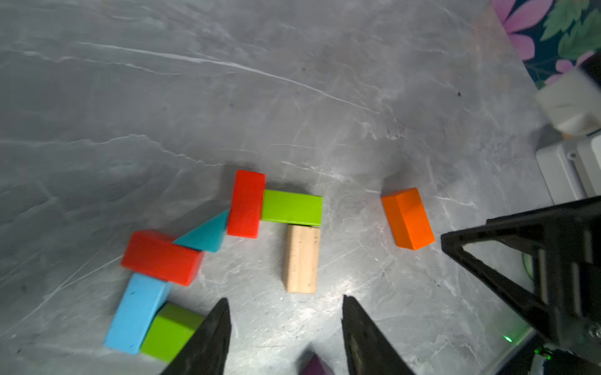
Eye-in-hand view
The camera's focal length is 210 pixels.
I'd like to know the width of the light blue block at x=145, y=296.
Around 2.9 centimetres across.
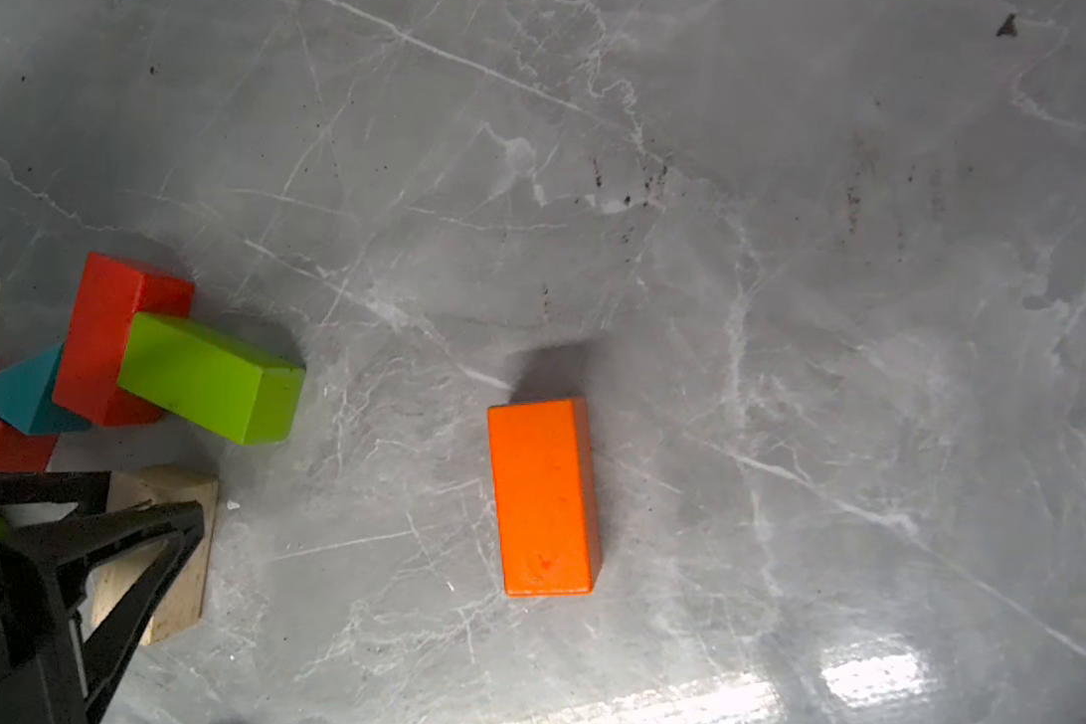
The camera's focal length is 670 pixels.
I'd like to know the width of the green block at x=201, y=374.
Around 3.3 centimetres across.
